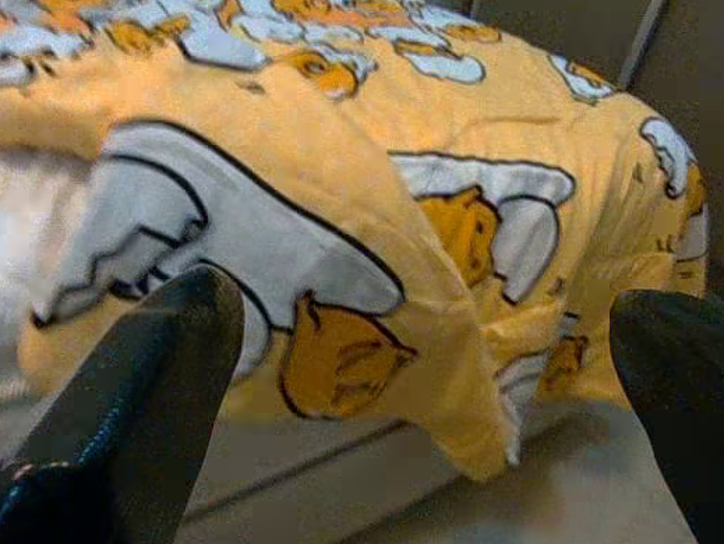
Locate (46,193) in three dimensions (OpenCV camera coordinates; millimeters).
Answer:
(-228, -57, 419)

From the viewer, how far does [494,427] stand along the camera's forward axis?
612 millimetres

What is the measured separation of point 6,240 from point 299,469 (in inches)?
14.57

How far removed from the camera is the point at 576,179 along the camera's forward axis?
62.2cm

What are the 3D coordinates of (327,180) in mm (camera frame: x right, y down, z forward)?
(-27, -70, 436)

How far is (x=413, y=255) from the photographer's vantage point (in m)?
0.470

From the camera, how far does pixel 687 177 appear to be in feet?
2.491

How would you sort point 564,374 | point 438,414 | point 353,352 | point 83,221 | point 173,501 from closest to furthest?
point 173,501 < point 83,221 < point 353,352 < point 438,414 < point 564,374

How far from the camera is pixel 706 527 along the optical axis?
77 mm

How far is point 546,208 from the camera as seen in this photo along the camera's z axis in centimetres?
60.3

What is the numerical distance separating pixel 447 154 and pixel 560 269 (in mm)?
185

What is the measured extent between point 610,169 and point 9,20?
2.314ft

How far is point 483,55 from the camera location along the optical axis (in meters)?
0.818

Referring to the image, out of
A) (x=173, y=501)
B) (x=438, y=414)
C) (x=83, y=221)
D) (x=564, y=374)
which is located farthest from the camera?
(x=564, y=374)

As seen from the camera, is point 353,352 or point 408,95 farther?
point 408,95

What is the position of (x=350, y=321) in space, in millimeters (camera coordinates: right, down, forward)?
(-9, 42, 481)

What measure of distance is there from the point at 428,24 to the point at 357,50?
0.254m

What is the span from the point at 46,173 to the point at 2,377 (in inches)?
5.84

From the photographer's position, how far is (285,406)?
499 mm

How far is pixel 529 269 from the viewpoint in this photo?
611mm

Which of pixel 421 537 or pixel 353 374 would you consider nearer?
pixel 353 374

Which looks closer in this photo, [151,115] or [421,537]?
[151,115]

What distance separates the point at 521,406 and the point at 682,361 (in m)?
0.621
